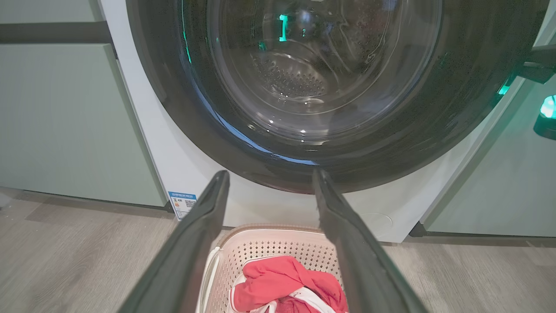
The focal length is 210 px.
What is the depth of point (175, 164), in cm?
44.9
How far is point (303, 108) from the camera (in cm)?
37.6
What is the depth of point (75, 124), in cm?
41.0
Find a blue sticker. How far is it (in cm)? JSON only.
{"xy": [182, 204], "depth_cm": 53.2}
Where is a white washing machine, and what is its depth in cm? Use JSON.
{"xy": [173, 165], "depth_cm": 45.3}
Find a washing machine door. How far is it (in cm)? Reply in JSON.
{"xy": [195, 108], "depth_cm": 33.9}
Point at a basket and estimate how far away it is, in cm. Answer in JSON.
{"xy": [269, 248], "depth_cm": 45.8}
